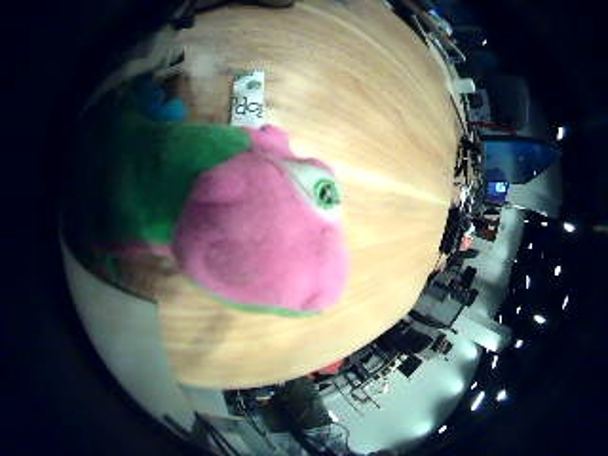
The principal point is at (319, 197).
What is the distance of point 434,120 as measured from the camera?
166mm

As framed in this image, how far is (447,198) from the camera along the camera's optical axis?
0.834 ft

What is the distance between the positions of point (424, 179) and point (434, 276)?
120.6cm

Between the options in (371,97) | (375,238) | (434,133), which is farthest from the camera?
(434,133)

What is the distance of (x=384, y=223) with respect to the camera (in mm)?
138

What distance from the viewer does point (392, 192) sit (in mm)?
134

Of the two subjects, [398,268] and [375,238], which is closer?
[375,238]

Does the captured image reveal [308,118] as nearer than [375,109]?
Yes

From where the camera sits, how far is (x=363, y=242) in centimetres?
12.8

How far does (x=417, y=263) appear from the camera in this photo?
223 mm

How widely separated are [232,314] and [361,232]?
12.6 centimetres

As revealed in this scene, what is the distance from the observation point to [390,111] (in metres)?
0.112

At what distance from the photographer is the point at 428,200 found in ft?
0.618

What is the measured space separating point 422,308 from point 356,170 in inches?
199.83

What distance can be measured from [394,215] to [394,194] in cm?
2.4

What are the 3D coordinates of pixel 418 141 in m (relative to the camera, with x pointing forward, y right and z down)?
(0.146, 0.130, -0.085)

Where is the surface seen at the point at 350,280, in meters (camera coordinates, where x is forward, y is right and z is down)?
(0.132, 0.034, 0.072)

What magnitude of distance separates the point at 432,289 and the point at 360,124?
5009 mm

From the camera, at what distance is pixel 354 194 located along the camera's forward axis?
0.360 ft

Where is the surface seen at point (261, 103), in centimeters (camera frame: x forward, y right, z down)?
(6.3, -3.0, -5.7)

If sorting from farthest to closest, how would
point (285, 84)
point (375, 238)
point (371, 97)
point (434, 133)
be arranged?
point (434, 133)
point (375, 238)
point (371, 97)
point (285, 84)

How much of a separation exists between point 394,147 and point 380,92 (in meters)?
0.055

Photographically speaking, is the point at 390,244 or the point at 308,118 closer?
the point at 308,118
